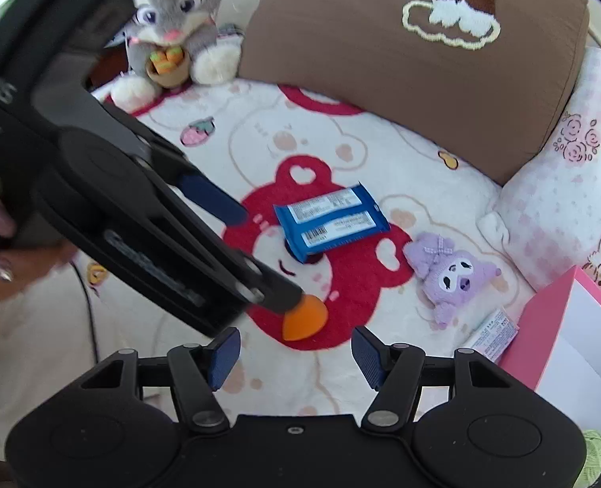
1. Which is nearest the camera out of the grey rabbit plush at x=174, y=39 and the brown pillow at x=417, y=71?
The brown pillow.
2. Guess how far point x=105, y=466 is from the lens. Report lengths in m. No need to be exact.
Somewhere near 0.03 m.
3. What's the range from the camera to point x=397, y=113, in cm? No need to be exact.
About 41 cm from the camera.
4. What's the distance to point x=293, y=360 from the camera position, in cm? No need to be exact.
Estimated at 27 cm.
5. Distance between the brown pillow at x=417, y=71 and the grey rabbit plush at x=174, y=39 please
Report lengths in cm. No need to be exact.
That's roughly 40 cm.
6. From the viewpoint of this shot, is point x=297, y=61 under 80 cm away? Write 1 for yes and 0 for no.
1
